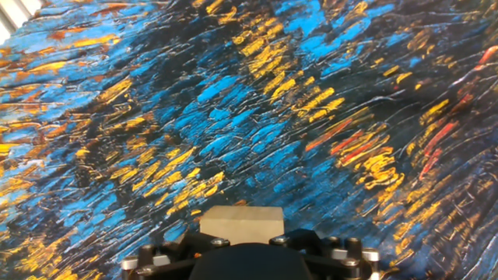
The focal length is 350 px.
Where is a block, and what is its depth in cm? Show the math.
Location: (241, 219)
Opposite edges: (199, 225), (283, 225)
Apparent span = 283 - 199 = 84 px
True span ≈ 5.8 cm
Depth = focal length * true span / apparent span = 350 * 5.8 / 84 = 24.2 cm
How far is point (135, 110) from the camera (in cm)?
30.4
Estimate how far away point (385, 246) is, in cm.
28.8
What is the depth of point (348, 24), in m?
0.293
